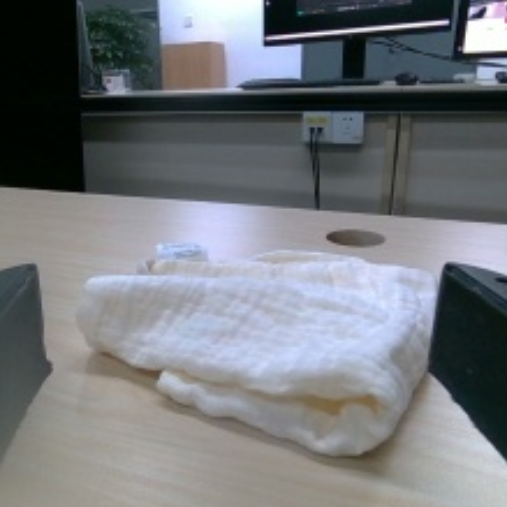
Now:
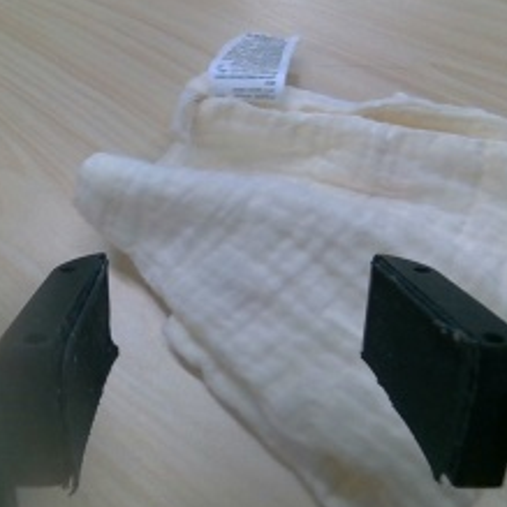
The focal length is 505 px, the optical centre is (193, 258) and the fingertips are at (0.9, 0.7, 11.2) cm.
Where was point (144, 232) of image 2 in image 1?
[133, 323]
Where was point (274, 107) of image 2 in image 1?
[202, 261]
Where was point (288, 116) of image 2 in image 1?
[211, 265]
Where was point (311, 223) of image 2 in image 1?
[247, 287]
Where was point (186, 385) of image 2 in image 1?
[185, 422]
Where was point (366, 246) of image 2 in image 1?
[284, 292]
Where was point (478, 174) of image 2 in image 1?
[330, 279]
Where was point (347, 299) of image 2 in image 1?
[283, 321]
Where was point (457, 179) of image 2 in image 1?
[319, 288]
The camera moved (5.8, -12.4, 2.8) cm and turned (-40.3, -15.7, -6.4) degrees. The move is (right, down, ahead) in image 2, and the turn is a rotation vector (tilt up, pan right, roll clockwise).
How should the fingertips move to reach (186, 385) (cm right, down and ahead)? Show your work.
Same point in image 1: (185, 422)
Lens distortion: small
Corrected for the turn = (185, 422) rotated by (40.3, 15.7, 6.4) degrees = (336, 55)
Disparity in y = 55 - 385 = -330 px
Pixels from centre = 55 - 258 = -203 px
Depth = (focal length * move down - pixels from centre * move ahead) / disparity = (505 * (-12.4) - (-203) * 2.8) / (-330) = (-6262 - (-568.4)) / (-330) = -5693.6 / (-330) = 17.3 cm
Right of the camera = (x - centre x) * depth / focal length = (186 - 193) * 17.3 / 505 = -0.2 cm
Down from the camera = (y - centre y) * depth / focal length = (385 - 258) * 17.3 / 505 = 4.4 cm
Offset = (right, down, depth) - fingertips = (-0.2, 4.4, 17.3) - (0.9, 0.7, 11.2) = (-1.1, 3.7, 6.1) cm
If I closed now, would that point be between the fingertips? no
